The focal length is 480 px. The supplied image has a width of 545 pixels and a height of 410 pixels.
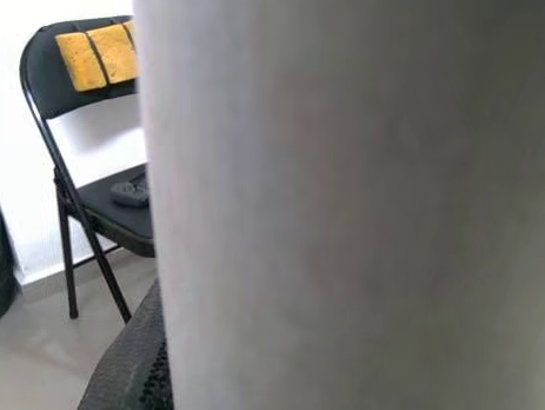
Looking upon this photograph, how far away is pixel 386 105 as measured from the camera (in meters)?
0.040

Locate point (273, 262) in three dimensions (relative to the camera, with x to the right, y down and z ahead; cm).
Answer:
(0.0, 0.6, 4.8)

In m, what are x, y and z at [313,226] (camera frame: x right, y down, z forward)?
(0.004, 0.002, 0.045)

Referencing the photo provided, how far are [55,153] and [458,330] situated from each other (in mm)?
987

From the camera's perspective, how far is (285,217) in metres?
0.046

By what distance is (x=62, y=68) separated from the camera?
0.926m

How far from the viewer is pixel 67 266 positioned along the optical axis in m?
1.076

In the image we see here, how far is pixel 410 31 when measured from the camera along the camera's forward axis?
0.123 feet

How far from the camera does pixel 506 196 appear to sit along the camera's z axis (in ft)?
0.140

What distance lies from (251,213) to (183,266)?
0.52 inches

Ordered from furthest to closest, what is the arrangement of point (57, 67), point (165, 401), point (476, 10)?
1. point (57, 67)
2. point (165, 401)
3. point (476, 10)

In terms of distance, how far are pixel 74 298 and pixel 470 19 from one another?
4.068 ft

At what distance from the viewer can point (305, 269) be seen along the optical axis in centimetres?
4.7

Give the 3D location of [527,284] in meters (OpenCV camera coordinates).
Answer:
(0.025, 0.008, 0.047)

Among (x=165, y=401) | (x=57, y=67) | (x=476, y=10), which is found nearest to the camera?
(x=476, y=10)

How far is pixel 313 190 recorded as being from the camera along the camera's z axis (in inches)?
1.73

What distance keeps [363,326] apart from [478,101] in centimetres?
2.5

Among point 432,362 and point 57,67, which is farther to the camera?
point 57,67

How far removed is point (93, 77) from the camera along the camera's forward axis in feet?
3.128

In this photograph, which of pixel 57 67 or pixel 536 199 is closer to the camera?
pixel 536 199

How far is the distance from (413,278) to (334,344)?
11mm

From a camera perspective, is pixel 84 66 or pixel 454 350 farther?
pixel 84 66

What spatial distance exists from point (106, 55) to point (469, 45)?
104.3 cm
